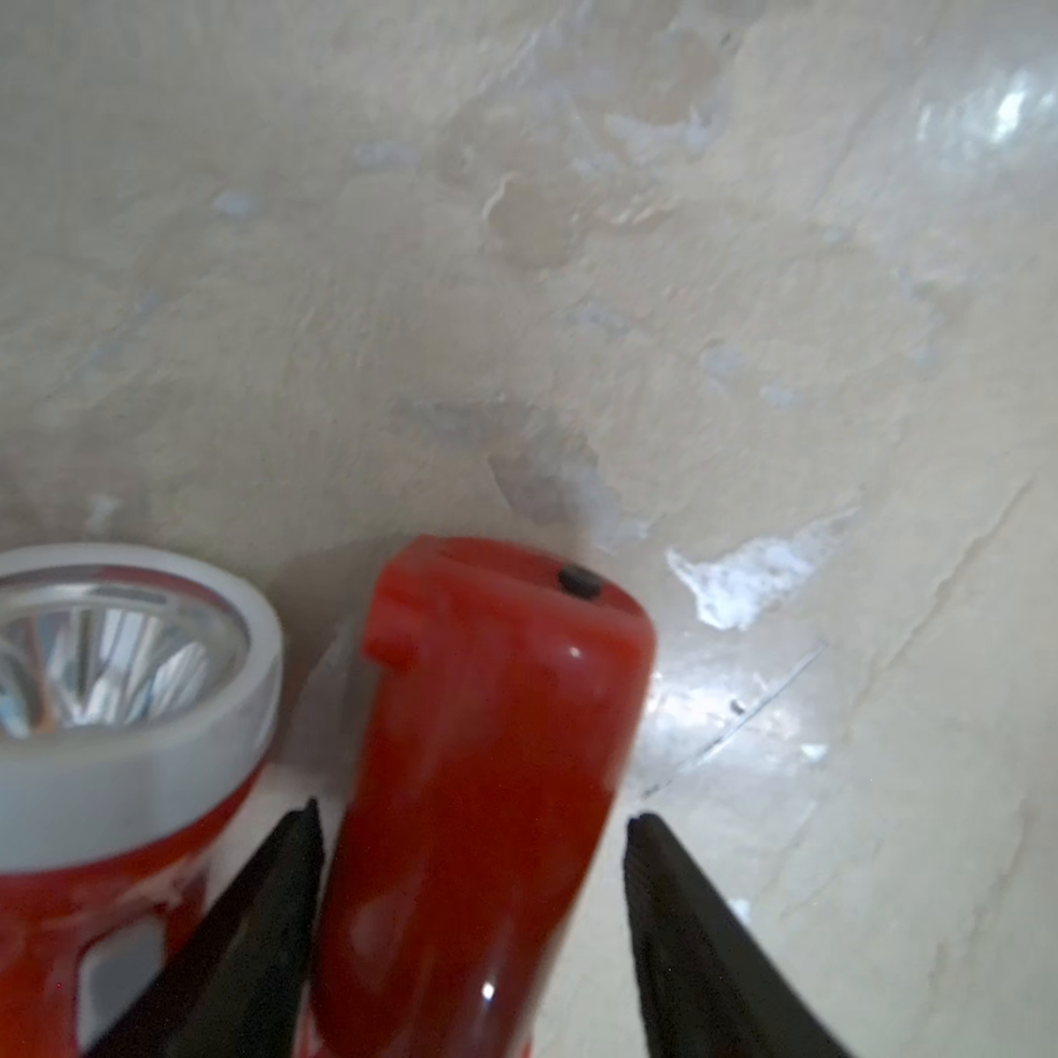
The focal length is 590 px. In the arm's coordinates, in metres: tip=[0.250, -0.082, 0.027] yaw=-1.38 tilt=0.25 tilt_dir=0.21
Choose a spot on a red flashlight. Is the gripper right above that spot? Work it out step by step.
Red flashlight: at (483, 733)
Spot straight below the gripper: (481, 849)
Error right in the image ≈ 0.000 m
Error up in the image ≈ 0.034 m
Image right, in the arm's axes = (cos(yaw), sin(yaw)) = (cos(-1.38), sin(-1.38)) = (0.190, -0.982)
Image up, in the arm's axes = (-sin(yaw), cos(yaw)) = (0.982, 0.190)
Move = error right × image right + error up × image up = 0.000 × (0.190, -0.982) + 0.034 × (0.982, 0.190) = (0.033, 0.006) m
Target = tip + move = (0.250, -0.082) + (0.033, 0.006) = (0.283, -0.076) m
Length of the move = √(0.033² + 0.006²) = 0.034 m
Lined up (within 0.02 m)? 0.034 ≥ 0.02, so no
